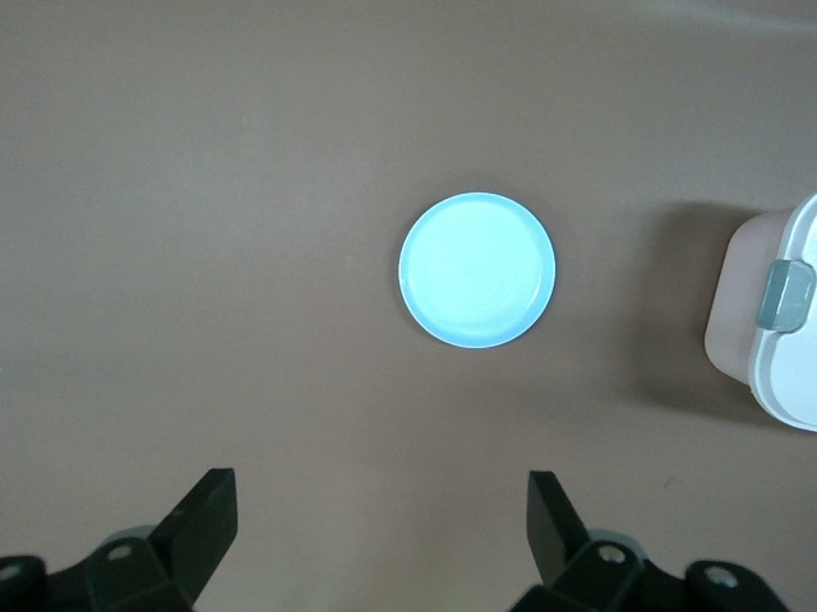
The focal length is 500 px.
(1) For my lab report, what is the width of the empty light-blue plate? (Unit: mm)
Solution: I'd estimate 188 millimeters.
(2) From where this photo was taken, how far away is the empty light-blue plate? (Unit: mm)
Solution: About 605 millimeters from the camera.
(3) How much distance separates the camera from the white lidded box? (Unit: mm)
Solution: About 447 millimeters from the camera.
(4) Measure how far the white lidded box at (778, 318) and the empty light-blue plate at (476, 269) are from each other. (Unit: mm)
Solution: 305 millimeters or so.
